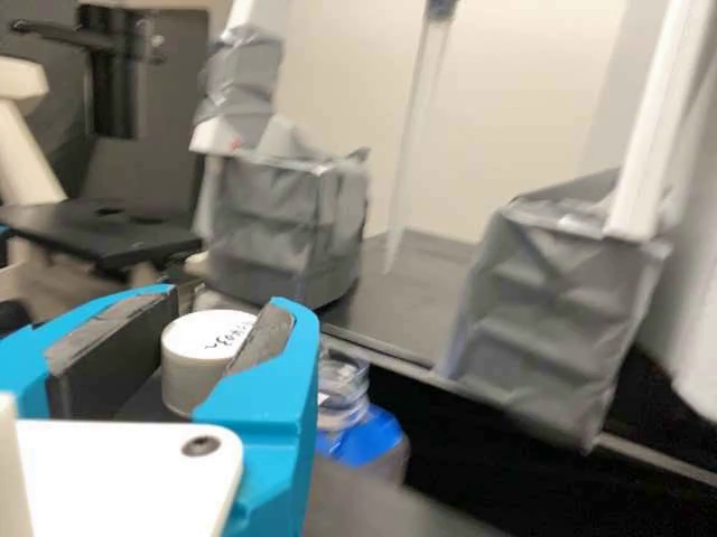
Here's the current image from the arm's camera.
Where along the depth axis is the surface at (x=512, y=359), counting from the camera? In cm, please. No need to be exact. 28
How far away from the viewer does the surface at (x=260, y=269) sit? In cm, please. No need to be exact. 37
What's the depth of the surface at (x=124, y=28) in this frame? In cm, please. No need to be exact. 42
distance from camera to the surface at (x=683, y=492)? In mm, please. 278
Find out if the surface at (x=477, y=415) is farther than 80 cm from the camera no
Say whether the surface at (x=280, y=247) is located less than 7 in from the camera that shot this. no
